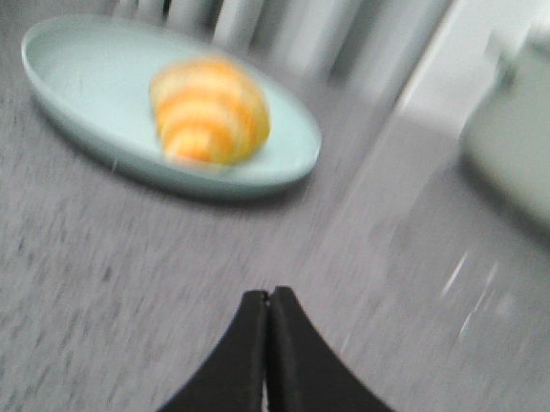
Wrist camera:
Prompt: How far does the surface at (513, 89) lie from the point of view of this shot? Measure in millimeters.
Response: 467

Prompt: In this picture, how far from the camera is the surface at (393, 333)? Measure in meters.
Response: 0.246

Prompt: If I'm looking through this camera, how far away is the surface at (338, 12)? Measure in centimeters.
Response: 58.4

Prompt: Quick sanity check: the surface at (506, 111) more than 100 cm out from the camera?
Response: no

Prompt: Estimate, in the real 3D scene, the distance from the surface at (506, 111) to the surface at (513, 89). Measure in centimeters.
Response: 2.3

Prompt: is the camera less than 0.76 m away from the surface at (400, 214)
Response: yes

